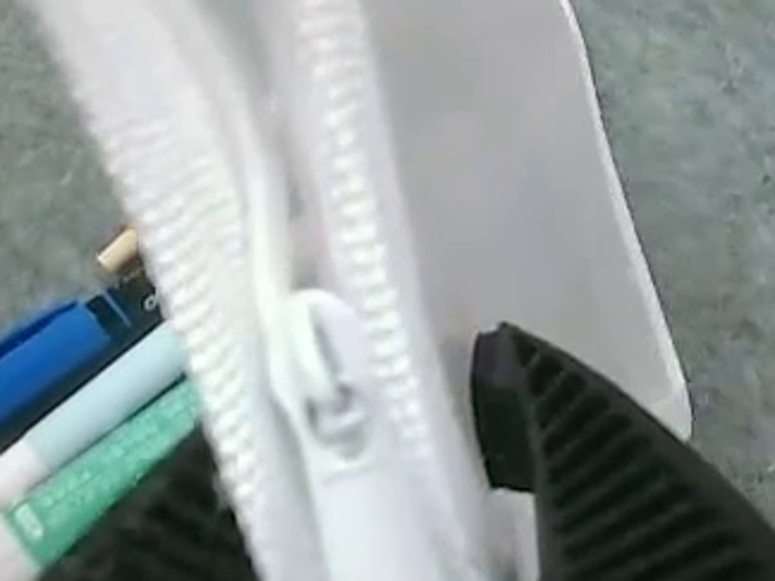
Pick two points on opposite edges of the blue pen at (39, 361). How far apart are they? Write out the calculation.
True span ≈ 1.8 cm
Edge pixels: (15, 331), (66, 395)
Span in the image = √((66 − 15)² + (395 − 331)²) = 82 px
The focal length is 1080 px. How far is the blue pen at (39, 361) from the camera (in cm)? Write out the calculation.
Distance = focal length × true span / span in the image = 1080 × 1.8 / 82 = 23.7 cm
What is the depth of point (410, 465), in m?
0.098
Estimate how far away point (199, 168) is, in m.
0.095
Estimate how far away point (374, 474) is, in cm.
9.7
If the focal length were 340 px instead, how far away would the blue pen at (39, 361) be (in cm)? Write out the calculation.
Distance = focal length × true span / span in the image = 340 × 1.8 / 82 = 7.5 cm
